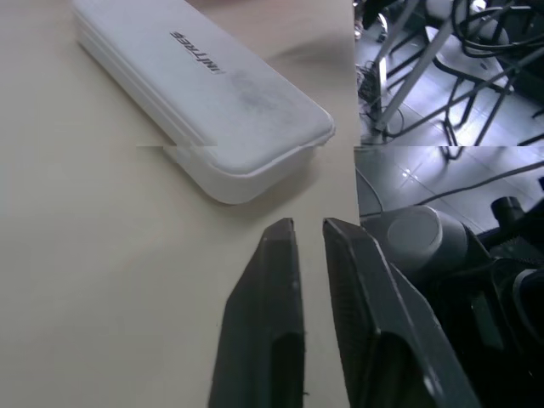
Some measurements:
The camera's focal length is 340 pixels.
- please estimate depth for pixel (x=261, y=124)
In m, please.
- Approximately 0.188 m.
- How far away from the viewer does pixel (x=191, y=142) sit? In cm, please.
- I'd estimate 17.3 cm.
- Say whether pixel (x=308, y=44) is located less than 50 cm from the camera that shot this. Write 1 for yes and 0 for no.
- 1
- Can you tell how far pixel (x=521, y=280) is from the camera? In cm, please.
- It's about 29.3 cm away.
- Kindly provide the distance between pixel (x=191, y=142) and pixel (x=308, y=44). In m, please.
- 0.210 m or so.
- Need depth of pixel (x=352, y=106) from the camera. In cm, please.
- About 27.8 cm from the camera.
